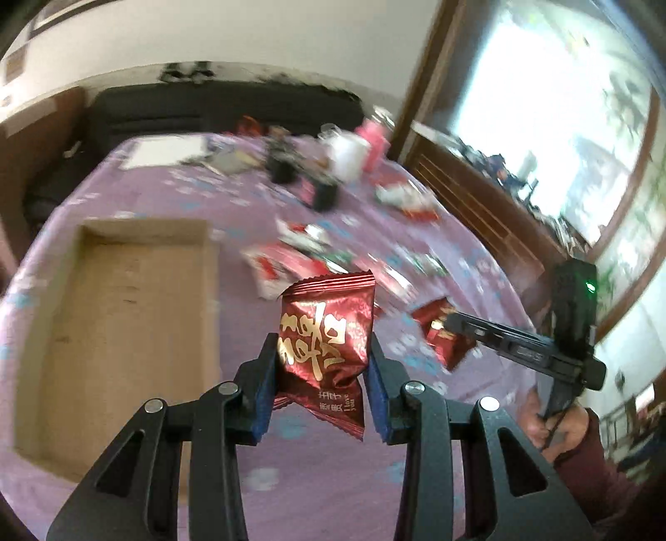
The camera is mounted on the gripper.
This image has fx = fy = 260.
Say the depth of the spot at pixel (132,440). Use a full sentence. The distance between the camera and the spot at pixel (132,440) comes out to 4.6 centimeters.
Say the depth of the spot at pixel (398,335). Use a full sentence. The distance between the camera and the spot at pixel (398,335) comes out to 30.0 centimeters.
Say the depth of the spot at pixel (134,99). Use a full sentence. The distance between the camera and the spot at pixel (134,99) comes out to 91.7 centimeters.
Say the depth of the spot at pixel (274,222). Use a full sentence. The distance between the camera and the spot at pixel (274,222) comes out to 38.8 centimeters.
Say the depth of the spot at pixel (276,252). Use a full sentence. The distance between the camera and the spot at pixel (276,252) comes out to 33.1 centimeters.
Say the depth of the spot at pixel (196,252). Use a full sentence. The distance between the camera and the spot at pixel (196,252) comes out to 29.8 centimeters.
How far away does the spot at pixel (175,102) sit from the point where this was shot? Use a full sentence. The distance between the lens and the spot at pixel (175,102) is 103.9 centimeters.
